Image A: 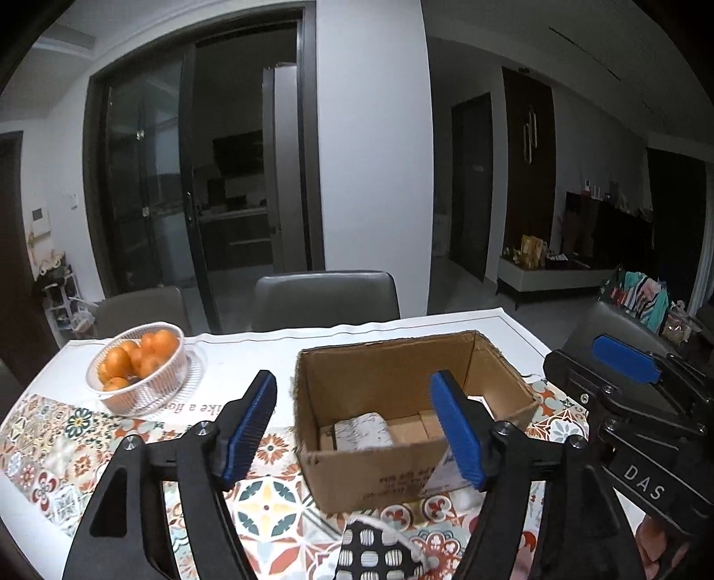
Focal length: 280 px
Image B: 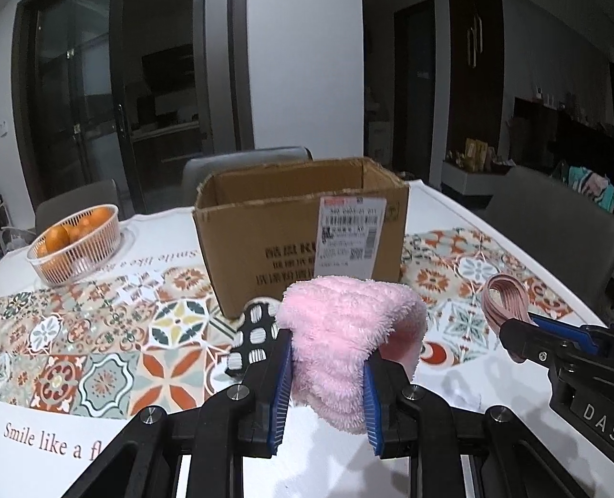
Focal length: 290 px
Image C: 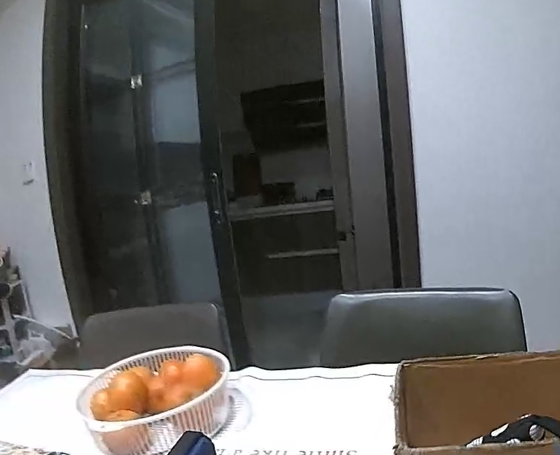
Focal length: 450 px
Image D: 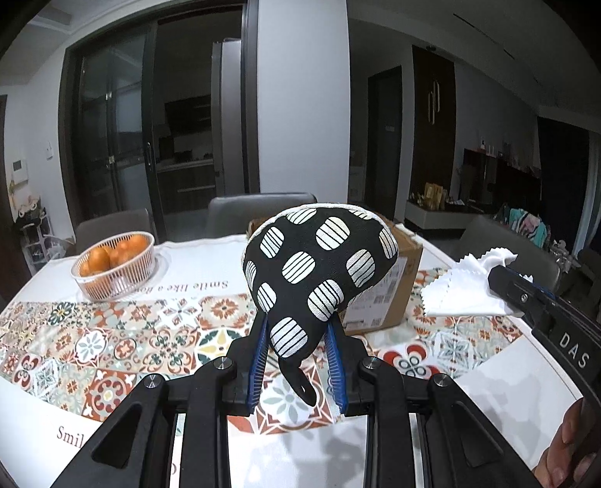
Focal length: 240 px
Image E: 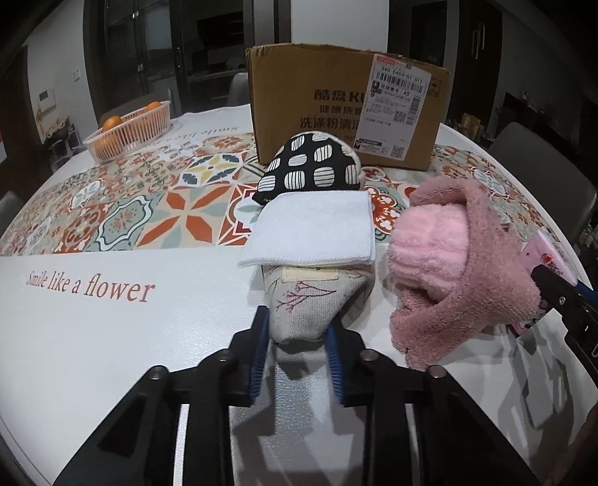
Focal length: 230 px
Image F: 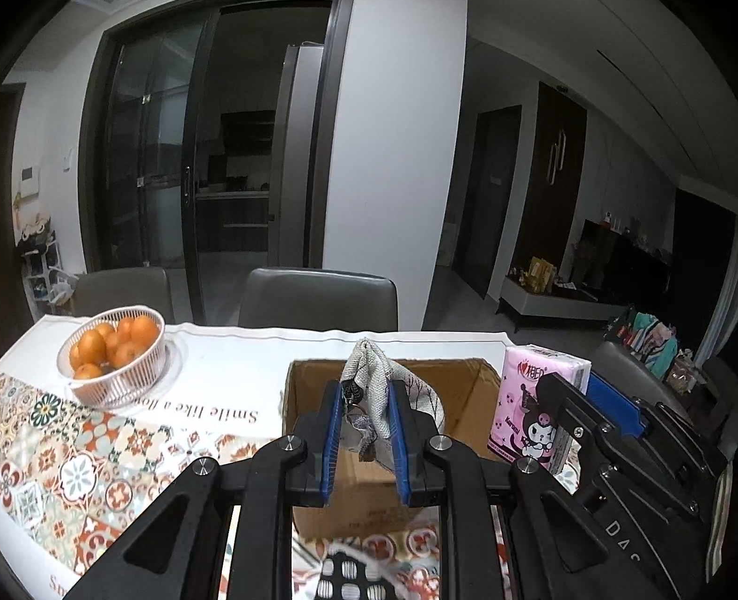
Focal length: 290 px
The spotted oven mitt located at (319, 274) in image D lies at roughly 0.1 m from the camera.
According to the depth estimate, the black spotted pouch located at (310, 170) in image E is 0.2 m from the camera.
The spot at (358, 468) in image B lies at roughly 0.2 m from the camera.
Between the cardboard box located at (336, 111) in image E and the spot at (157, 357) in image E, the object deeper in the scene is the cardboard box located at (336, 111) in image E.
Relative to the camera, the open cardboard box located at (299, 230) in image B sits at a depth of 0.3 m.
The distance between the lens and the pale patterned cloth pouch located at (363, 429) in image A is 0.3 m.
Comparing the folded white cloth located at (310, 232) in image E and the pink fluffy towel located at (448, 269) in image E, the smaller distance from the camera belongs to the pink fluffy towel.
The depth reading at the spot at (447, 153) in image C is 1.4 m.
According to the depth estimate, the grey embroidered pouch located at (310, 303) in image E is 0.1 m from the camera.
